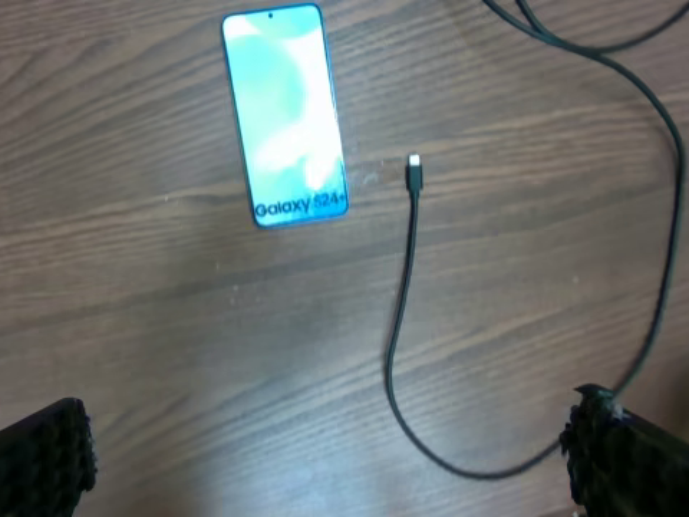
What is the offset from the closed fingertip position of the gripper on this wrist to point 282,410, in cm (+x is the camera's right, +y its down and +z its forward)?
(-4.7, 9.5, 29.9)

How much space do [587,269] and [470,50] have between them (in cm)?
20.7

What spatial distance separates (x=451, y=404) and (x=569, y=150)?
0.770 ft

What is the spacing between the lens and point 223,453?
39.3cm

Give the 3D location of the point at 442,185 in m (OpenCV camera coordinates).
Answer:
(0.078, -0.058, 0.381)

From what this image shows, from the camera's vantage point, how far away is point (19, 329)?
1.160 ft

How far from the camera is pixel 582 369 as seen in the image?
42.5 centimetres

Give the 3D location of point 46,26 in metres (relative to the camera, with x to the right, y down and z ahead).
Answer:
(-0.216, -0.168, 0.323)

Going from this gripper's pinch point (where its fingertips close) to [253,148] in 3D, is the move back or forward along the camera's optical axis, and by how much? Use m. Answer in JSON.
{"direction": "forward", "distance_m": 0.254}

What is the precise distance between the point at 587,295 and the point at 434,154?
183 millimetres

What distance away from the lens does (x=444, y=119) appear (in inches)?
14.69

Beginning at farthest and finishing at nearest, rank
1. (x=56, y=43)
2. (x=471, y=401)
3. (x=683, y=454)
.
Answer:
(x=471, y=401), (x=56, y=43), (x=683, y=454)

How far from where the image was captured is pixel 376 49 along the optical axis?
0.36 metres

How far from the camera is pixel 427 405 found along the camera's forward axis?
41.0cm

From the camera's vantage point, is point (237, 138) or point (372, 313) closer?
point (237, 138)

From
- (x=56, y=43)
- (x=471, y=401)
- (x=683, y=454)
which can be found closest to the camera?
(x=683, y=454)

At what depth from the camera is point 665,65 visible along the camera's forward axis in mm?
390

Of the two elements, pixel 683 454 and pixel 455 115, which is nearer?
pixel 683 454

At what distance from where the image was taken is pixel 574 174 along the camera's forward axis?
39.5 cm

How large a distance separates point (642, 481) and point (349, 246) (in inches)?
12.15

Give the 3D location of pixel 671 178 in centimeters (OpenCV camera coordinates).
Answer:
(27.4, -6.7, 40.7)

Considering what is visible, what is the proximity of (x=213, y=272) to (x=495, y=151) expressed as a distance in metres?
0.25

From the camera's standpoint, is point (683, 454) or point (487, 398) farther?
point (487, 398)

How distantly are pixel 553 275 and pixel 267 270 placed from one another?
24.1 centimetres

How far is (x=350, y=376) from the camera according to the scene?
397 mm

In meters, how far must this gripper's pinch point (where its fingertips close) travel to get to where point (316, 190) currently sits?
0.28

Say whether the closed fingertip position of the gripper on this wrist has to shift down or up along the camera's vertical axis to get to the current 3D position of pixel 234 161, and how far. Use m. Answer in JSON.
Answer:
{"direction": "up", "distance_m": 0.109}
